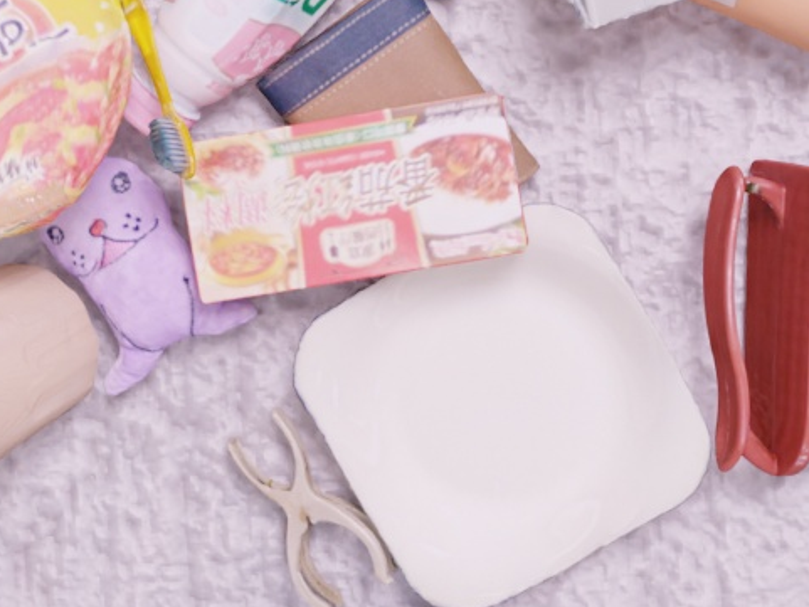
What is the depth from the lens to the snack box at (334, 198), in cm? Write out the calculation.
Edges: (186, 224), (516, 172)
Physical size across the view ≈ 15.3 cm
Size in the image = √((516 − 186)² + (224 − 172)²) = 334 px
Focal length ≈ 1540 px
Depth = focal length × physical size / size in the image = 1540 × 15.3 / 334 = 70.5 cm
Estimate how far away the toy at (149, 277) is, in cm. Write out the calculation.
Edges: (107, 157), (209, 335)
Physical size across the view ≈ 9.8 cm
Size in the image = √((209 − 107)² + (335 − 157)²) = 205 px
Depth = focal length × physical size / size in the image = 1540 × 9.8 / 205 = 73.6 cm
